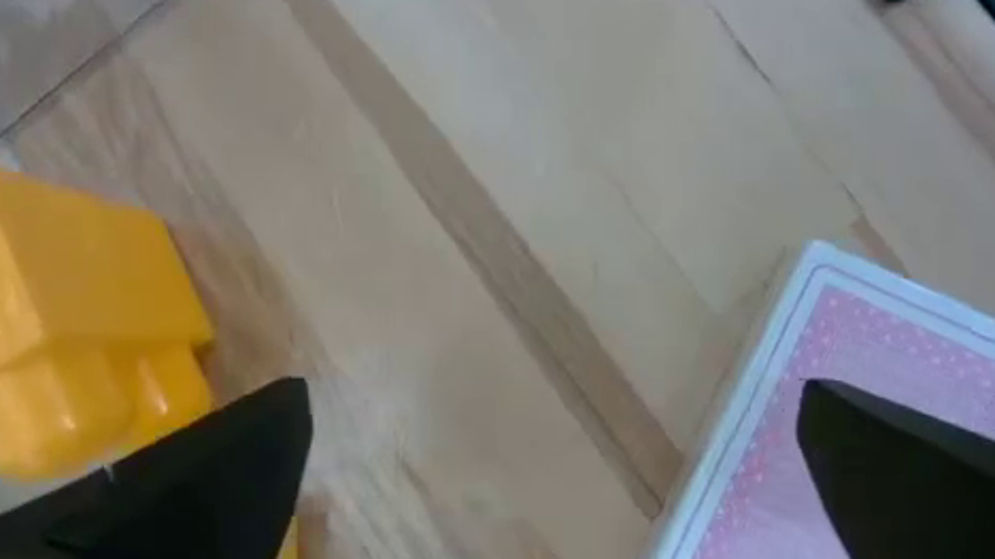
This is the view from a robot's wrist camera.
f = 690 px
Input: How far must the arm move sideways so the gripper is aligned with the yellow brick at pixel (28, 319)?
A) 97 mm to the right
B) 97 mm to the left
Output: B)
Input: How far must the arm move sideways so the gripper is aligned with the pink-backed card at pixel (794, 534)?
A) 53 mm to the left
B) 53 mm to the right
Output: B)
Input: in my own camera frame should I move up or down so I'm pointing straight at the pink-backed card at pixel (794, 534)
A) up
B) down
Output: B)
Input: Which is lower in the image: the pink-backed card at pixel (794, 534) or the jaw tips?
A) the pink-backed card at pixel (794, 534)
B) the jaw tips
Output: A)
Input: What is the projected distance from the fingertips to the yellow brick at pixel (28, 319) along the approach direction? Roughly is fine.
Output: 20 mm
